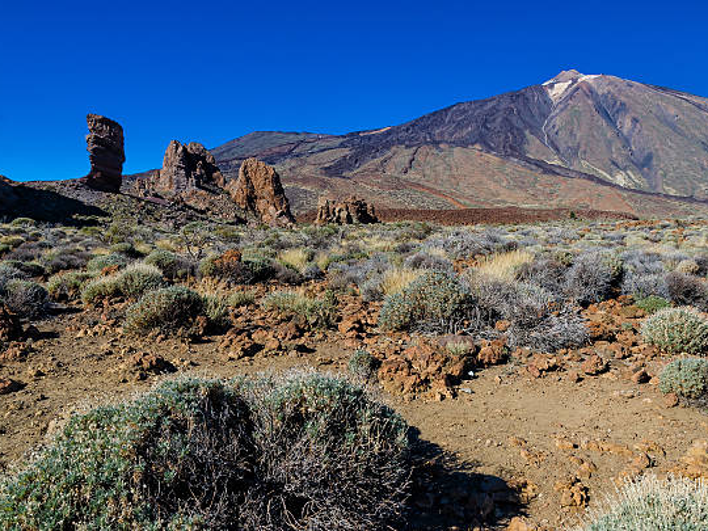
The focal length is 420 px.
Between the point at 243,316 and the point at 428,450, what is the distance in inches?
163

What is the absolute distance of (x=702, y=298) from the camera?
681 centimetres

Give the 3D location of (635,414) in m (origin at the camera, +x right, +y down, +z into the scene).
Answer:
(2.43, 1.29, 3.57)

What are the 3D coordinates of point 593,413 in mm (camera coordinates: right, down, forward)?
(2124, 1315, 3669)

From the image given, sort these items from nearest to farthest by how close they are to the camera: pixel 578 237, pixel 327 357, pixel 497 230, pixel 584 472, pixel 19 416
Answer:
pixel 584 472 → pixel 19 416 → pixel 327 357 → pixel 578 237 → pixel 497 230

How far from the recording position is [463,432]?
347 centimetres

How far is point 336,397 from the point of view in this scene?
8.11ft

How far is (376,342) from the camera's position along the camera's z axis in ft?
17.9

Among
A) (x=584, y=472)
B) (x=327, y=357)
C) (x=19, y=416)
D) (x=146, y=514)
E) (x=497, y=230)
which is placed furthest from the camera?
(x=497, y=230)

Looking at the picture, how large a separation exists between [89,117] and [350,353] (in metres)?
30.8

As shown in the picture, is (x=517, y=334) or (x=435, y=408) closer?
(x=435, y=408)

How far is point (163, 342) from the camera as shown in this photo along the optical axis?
532 centimetres

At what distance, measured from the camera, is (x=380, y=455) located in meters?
2.43

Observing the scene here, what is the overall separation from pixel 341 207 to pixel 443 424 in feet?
82.4

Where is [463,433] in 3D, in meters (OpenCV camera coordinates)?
(0.91, 1.39, 3.45)

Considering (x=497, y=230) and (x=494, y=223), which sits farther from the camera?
(x=494, y=223)

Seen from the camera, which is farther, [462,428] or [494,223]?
[494,223]

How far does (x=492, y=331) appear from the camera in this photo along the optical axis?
5.40 metres

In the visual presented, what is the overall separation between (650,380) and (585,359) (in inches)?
27.6

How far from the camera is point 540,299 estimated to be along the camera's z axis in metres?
5.67

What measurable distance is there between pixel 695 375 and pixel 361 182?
66.2 metres

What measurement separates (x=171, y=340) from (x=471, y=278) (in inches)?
175

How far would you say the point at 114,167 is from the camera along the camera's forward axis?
29705 mm
